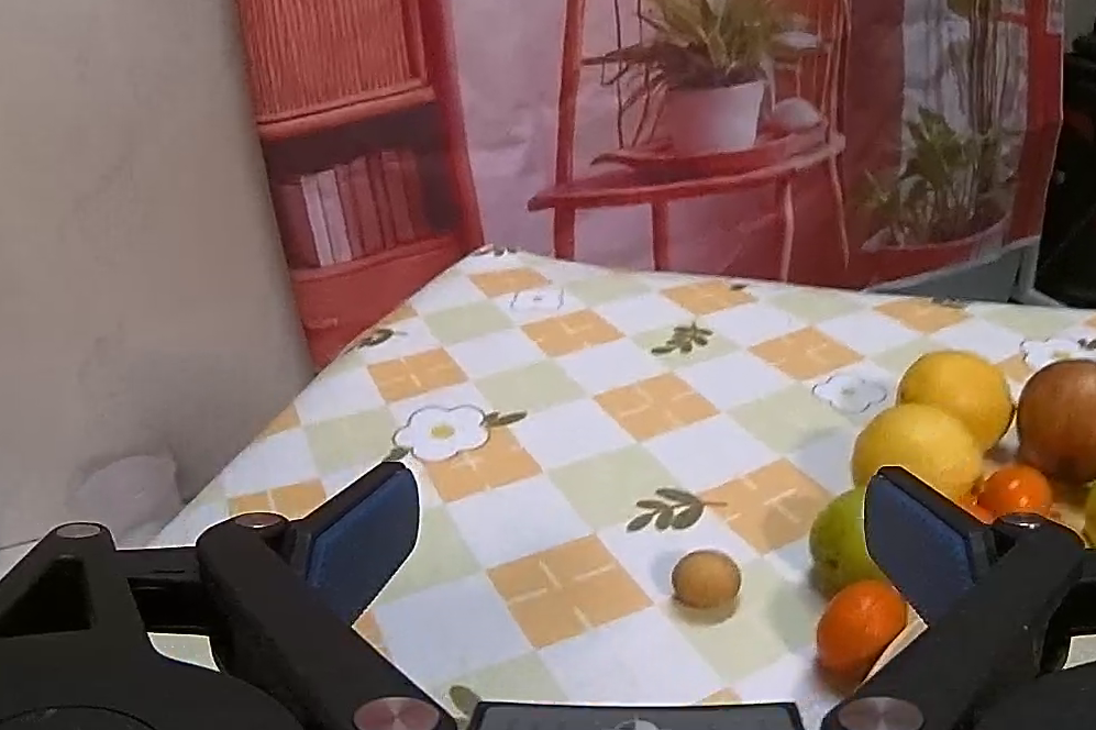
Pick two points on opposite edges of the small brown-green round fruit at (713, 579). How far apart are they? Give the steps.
Actual size: about 2.8 cm
Endpoints: (672, 579), (740, 579)
Size in the image = 740 - 672 = 68 px
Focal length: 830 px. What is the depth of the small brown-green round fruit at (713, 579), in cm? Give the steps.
Distance = focal length * actual size / size in the image = 830 * 2.8 / 68 = 34.2 cm
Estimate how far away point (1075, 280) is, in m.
1.432
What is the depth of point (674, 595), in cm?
34.1
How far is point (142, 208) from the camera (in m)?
0.979
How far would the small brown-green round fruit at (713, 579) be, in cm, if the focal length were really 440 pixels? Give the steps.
Distance = focal length * actual size / size in the image = 440 * 2.8 / 68 = 18.1 cm
